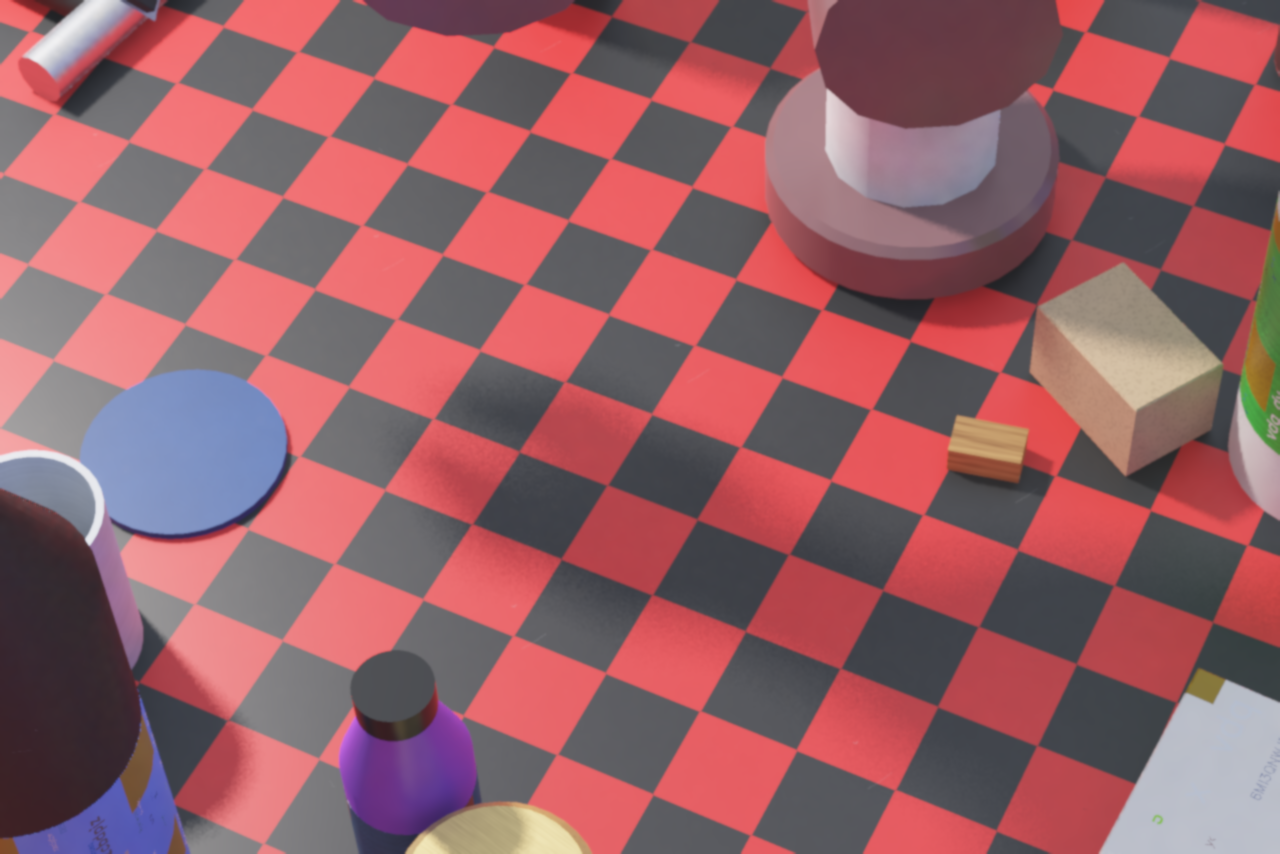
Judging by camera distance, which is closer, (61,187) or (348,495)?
(348,495)

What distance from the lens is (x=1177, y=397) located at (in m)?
1.216

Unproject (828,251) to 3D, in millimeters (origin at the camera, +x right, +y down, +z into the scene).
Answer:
(85, -80, 1296)

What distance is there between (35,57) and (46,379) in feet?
0.602

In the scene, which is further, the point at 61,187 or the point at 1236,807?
the point at 61,187

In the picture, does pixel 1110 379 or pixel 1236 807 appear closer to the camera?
pixel 1236 807

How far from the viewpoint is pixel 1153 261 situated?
131.6 centimetres

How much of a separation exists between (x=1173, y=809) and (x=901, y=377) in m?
0.266

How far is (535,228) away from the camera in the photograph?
1.342 meters

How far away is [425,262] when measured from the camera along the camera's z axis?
1331mm

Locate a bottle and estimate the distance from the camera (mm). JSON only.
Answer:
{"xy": [403, 754], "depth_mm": 1014}

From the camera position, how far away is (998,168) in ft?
4.289

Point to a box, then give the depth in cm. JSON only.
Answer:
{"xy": [1125, 368], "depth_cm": 121.8}

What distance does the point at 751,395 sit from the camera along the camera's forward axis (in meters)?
1.276

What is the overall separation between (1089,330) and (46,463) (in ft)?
1.456

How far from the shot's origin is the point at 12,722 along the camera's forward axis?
3.019 feet

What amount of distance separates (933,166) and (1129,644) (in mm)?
236

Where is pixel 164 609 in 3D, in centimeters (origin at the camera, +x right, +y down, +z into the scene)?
(-20.2, 7.8, 121.5)

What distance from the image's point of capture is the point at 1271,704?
3.671 feet
